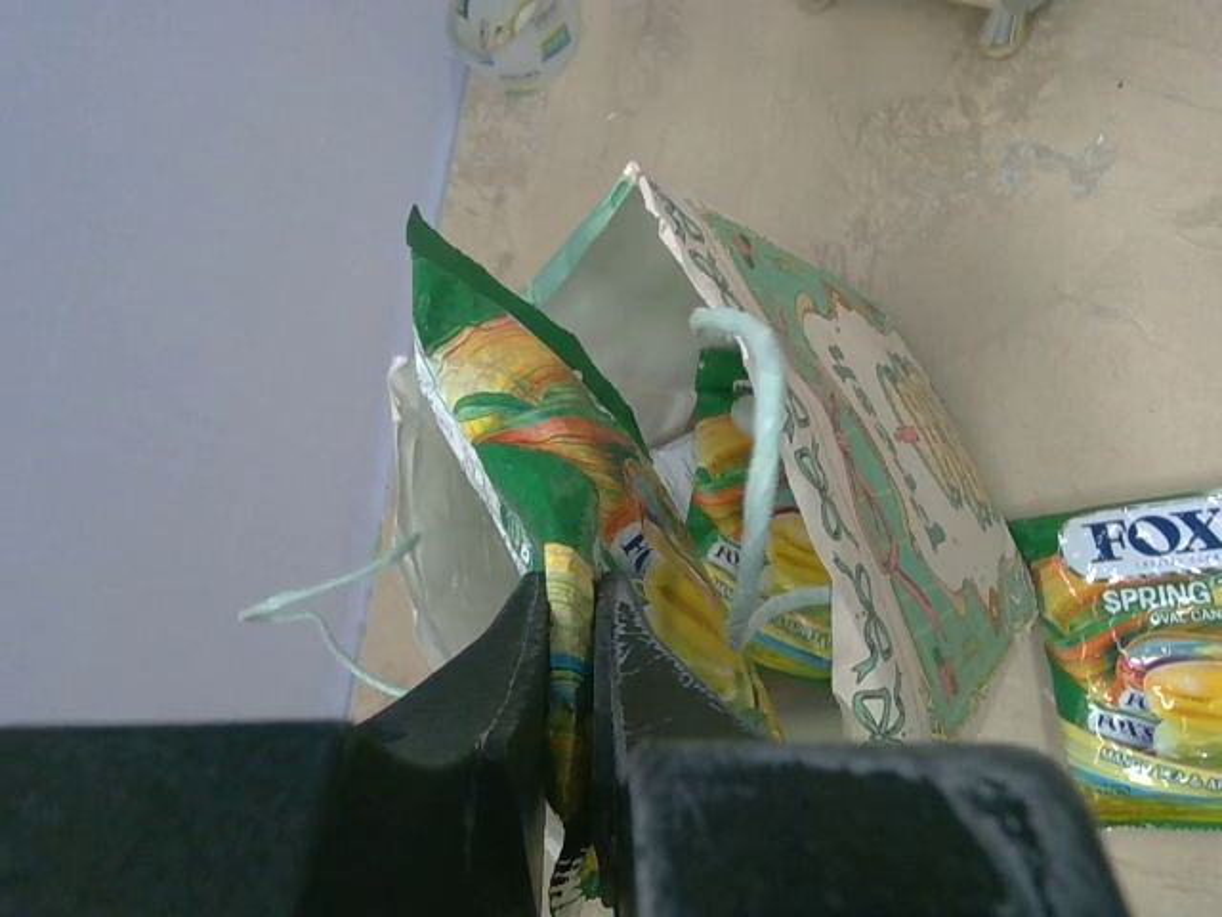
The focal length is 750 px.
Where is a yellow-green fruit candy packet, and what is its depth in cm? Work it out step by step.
Location: (1127, 574)
Endpoints: (1116, 507), (1116, 824)
Size in pixels = 824 − 507 = 317 px
True size ≈ 15.0 cm
Distance from the camera = focal length × true size / size in pixels = 750 × 15.0 / 317 = 35.5 cm
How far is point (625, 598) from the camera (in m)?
0.13
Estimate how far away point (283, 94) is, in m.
0.49
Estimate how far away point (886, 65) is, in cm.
47.0
